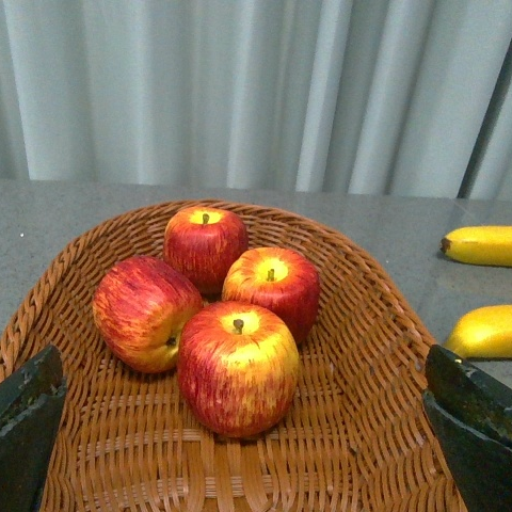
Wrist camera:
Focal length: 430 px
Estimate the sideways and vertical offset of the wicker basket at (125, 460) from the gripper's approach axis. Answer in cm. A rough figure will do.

left by 5 cm, then down by 14 cm

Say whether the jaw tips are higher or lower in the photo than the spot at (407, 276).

lower

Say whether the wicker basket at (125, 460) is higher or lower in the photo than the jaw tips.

lower

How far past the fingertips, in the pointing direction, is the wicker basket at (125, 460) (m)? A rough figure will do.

about 0.07 m

